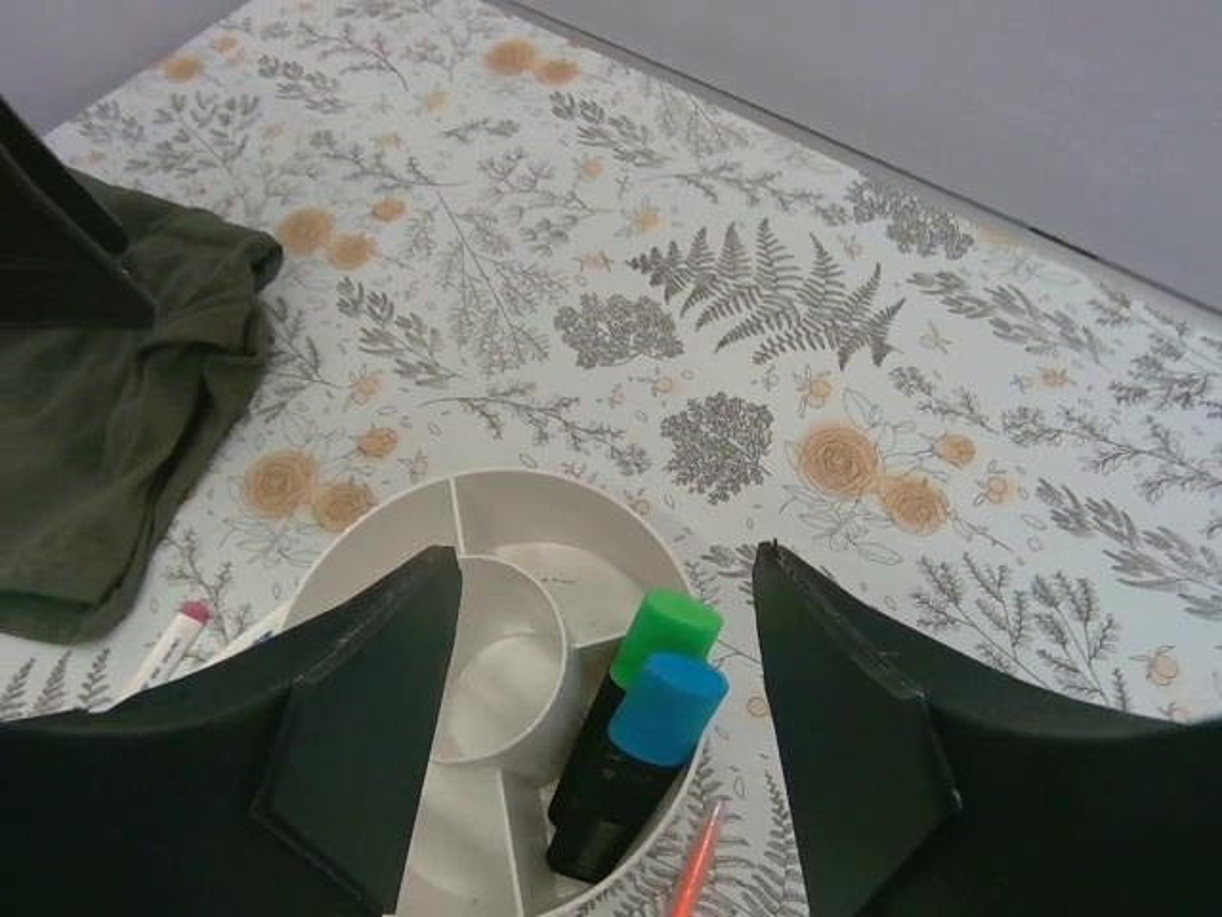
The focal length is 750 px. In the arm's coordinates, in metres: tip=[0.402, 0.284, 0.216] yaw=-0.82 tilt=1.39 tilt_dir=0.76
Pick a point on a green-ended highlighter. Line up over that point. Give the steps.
Green-ended highlighter: pixel (673, 621)
Where the gripper would land: (631, 673)
Offset right in the picture ≈ 0.013 m
Offset up in the picture ≈ 0.015 m
Picture right, in the arm's axes = (cos(yaw), sin(yaw)) = (cos(-0.82), sin(-0.82)) = (0.682, -0.731)
Picture up, in the arm's axes = (-sin(yaw), cos(yaw)) = (0.731, 0.682)
Move = offset right × picture right + offset up × picture up = 0.013 × (0.682, -0.731) + 0.015 × (0.731, 0.682) = (0.020, 0.001) m
Goal = tip + move = (0.402, 0.284) + (0.020, 0.001) = (0.422, 0.285) m
Length of the move = √(0.020² + 0.001²) = 0.02002 m
Lined up already (within 0.02 m)? 0.02002 ≥ 0.02, so no
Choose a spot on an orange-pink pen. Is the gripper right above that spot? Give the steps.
Orange-pink pen: pixel (701, 851)
Where the gripper would land: (631, 673)
Offset right in the picture ≈ 0.021 m
Offset up in the picture ≈ -0.042 m
Picture right, in the arm's axes = (cos(yaw), sin(yaw)) = (cos(-0.82), sin(-0.82)) = (0.682, -0.731)
Picture up, in the arm's axes = (-sin(yaw), cos(yaw)) = (0.731, 0.682)
Move = offset right × picture right + offset up × picture up = 0.021 × (0.682, -0.731) + (-0.042) × (0.731, 0.682) = (-0.016, -0.044) m
Goal = tip + move = (0.402, 0.284) + (-0.016, -0.044) = (0.386, 0.240) m
Length of the move = √((-0.016)² + (-0.044)²) = 0.047 m
Lined up (within 0.02 m)? 0.047 ≥ 0.02, so no
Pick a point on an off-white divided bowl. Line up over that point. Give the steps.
Off-white divided bowl: pixel (558, 558)
Where the gripper would land: (631, 673)
Offset right in the picture ≈ -0.036 m
Offset up in the picture ≈ 0.072 m
Picture right, in the arm's axes = (cos(yaw), sin(yaw)) = (cos(-0.82), sin(-0.82)) = (0.682, -0.731)
Picture up, in the arm's axes = (-sin(yaw), cos(yaw)) = (0.731, 0.682)
Move = offset right × picture right + offset up × picture up = -0.036 × (0.682, -0.731) + 0.072 × (0.731, 0.682) = (0.028, 0.075) m
Goal = tip + move = (0.402, 0.284) + (0.028, 0.075) = (0.430, 0.359) m
Length of the move = √(0.028² + 0.075²) = 0.080 m
Lined up already (within 0.02 m)? 0.080 ≥ 0.02, so no
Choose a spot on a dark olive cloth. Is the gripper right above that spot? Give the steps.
Dark olive cloth: pixel (117, 415)
Where the gripper would land: (631, 673)
Offset right in the picture ≈ -0.262 m
Offset up in the picture ≈ 0.152 m
Picture right, in the arm's axes = (cos(yaw), sin(yaw)) = (cos(-0.82), sin(-0.82)) = (0.682, -0.731)
Picture up, in the arm's axes = (-sin(yaw), cos(yaw)) = (0.731, 0.682)
Move = offset right × picture right + offset up × picture up = -0.262 × (0.682, -0.731) + 0.152 × (0.731, 0.682) = (-0.068, 0.295) m
Goal = tip + move = (0.402, 0.284) + (-0.068, 0.295) = (0.334, 0.579) m
Length of the move = √((-0.068)² + 0.295²) = 0.303 m
Lined up (within 0.02 m)? 0.303 ≥ 0.02, so no
